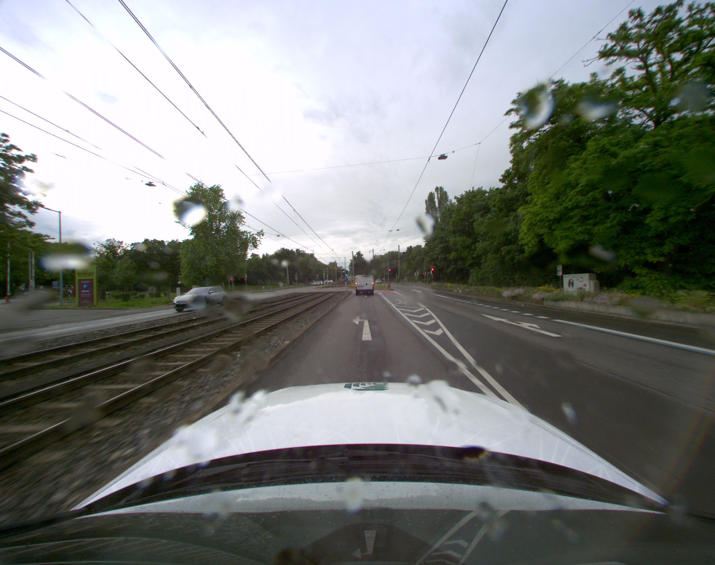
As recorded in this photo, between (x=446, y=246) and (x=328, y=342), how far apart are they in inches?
1509

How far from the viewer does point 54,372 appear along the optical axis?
17.4 feet

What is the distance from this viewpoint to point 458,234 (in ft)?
115

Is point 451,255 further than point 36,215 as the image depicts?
Yes

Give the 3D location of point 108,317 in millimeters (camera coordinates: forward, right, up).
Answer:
(17406, -16550, -2341)

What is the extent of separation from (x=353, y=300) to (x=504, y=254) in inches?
550

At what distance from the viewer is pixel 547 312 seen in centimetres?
1192

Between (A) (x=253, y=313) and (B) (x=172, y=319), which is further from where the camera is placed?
(A) (x=253, y=313)

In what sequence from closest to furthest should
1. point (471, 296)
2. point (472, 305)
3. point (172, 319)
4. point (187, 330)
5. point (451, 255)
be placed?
point (187, 330) < point (172, 319) < point (472, 305) < point (471, 296) < point (451, 255)

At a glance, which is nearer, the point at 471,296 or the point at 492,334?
the point at 492,334

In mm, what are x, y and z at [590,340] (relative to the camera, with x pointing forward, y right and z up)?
(6526, 5559, -1434)

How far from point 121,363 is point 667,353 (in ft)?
37.9

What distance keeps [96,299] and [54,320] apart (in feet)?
27.9

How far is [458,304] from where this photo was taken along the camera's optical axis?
1700cm

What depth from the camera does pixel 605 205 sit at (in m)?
13.2

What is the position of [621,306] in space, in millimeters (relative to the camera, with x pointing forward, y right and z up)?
(10149, 9804, -976)

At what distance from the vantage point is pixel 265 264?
79990 mm

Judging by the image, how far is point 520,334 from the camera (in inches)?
291

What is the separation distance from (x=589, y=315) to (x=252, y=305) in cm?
2109

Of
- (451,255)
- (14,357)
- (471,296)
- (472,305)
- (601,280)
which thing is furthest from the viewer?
(451,255)

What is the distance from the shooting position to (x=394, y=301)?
20039 mm

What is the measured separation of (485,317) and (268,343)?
8.52 metres

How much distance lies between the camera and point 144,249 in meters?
69.9
